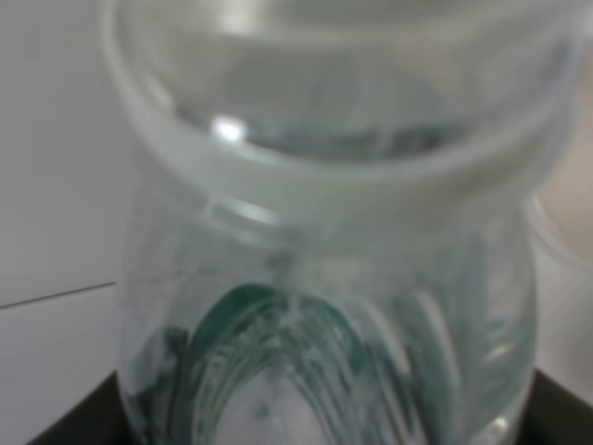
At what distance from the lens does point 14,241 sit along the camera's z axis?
0.27 meters

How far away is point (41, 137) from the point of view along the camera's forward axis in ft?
0.84

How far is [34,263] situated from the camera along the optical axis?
28.0 cm

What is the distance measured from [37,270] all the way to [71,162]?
5.9cm

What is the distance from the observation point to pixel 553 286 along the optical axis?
298 millimetres

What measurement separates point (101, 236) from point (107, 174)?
0.112ft

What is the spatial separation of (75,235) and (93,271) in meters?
0.02

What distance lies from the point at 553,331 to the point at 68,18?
28.3 cm

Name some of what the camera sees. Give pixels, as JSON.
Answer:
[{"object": "drink", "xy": [325, 279]}]

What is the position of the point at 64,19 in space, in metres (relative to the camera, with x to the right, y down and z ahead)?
(-0.097, -0.084, 0.239)

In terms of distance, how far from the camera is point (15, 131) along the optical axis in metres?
0.25

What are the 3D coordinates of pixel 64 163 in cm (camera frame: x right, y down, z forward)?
(-10.8, -2.6, 26.6)

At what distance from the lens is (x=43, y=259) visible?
28.1 cm

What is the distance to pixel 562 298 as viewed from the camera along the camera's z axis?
292mm

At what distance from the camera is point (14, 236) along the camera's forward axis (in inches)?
10.51
